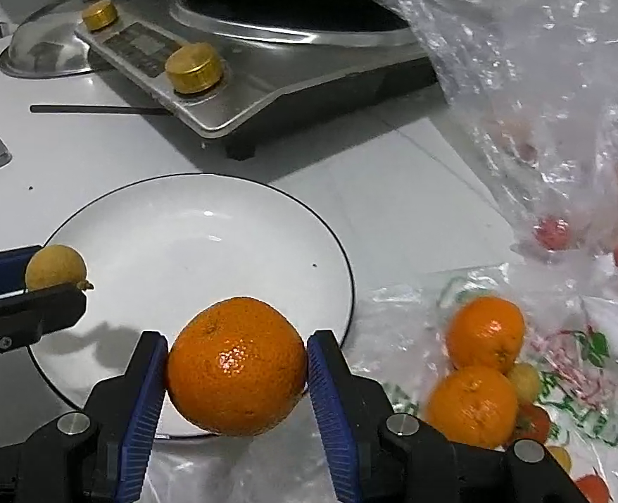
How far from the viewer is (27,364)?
0.20 meters

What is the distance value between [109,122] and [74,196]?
0.382 feet

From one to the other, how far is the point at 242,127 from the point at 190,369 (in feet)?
0.81

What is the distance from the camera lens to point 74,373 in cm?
19.0

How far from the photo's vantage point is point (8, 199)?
28.8cm

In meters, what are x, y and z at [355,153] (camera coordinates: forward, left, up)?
(0.376, -0.043, 0.085)

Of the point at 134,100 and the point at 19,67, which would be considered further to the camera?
the point at 19,67

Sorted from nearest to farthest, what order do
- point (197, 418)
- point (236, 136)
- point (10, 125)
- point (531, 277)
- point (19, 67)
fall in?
point (197, 418) < point (531, 277) < point (236, 136) < point (10, 125) < point (19, 67)

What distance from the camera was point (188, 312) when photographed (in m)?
0.23

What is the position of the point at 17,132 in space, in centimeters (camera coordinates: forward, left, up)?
(35.8, 29.3, 12.1)

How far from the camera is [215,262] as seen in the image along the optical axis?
0.857 feet

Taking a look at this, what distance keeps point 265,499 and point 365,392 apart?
0.12m

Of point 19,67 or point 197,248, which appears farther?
point 19,67

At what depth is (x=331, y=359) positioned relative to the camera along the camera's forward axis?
10.8cm

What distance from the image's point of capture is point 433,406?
0.630ft

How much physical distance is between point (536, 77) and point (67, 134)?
0.41 meters

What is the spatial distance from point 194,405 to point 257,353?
0.02 m

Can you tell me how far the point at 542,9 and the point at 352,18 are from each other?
19.1 cm

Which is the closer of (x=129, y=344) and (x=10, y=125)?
(x=129, y=344)

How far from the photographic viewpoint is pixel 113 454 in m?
0.07

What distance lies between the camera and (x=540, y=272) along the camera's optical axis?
9.35 inches

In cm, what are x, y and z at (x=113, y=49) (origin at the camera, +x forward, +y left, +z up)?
(35.5, 18.3, 19.6)

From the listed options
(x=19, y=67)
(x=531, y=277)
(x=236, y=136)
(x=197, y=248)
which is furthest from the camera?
(x=19, y=67)
